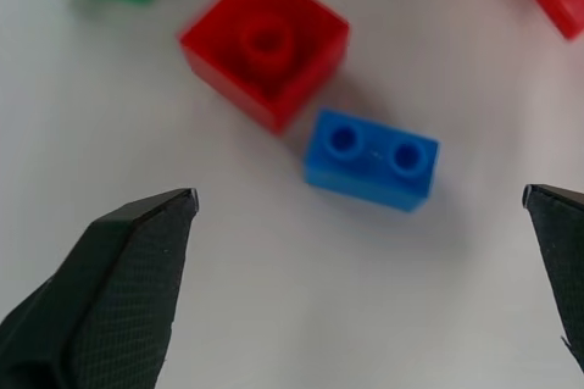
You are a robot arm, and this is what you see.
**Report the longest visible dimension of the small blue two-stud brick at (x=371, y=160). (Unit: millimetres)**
Approximately 33mm.

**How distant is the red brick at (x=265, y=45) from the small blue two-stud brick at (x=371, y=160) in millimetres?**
Somewhere around 43mm.

